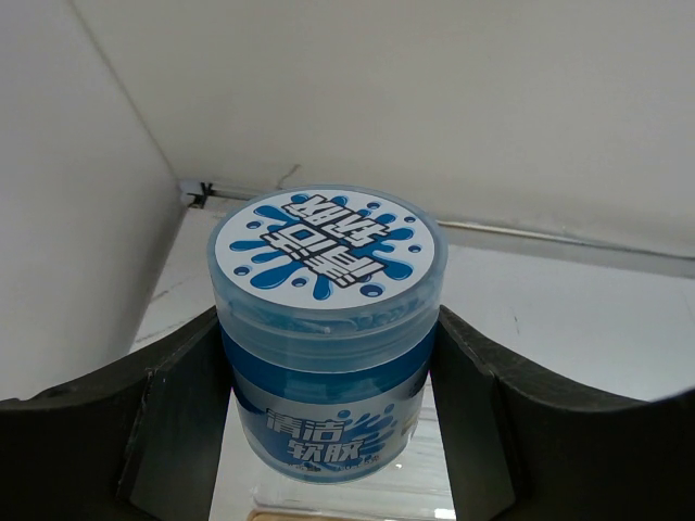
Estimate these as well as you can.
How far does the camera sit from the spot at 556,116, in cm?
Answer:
about 27.5cm
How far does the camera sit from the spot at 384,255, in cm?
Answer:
about 10.2cm
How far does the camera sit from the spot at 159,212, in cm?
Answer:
about 38.4cm
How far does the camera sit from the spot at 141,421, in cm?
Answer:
about 7.8cm
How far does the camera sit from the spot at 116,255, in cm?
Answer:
about 33.2cm
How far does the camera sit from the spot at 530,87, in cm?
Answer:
about 26.0cm
